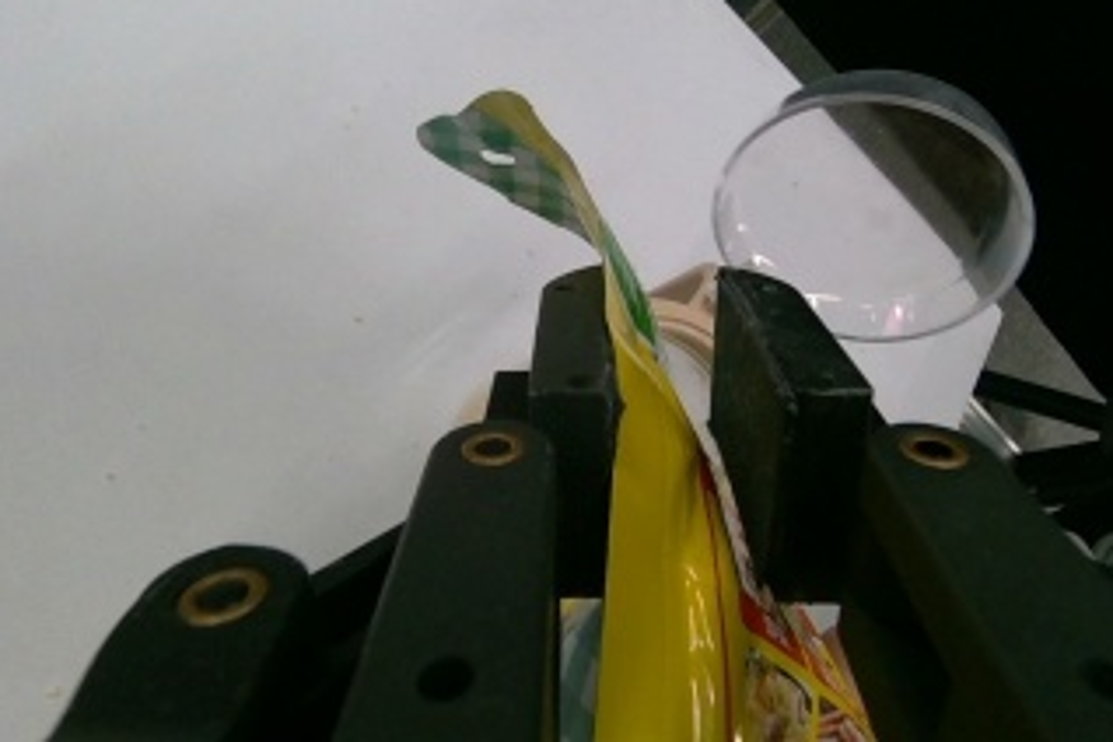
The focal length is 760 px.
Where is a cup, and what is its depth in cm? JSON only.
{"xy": [873, 208], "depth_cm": 21.0}
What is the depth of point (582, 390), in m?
0.080
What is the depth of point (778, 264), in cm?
22.3
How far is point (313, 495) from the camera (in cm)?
25.3
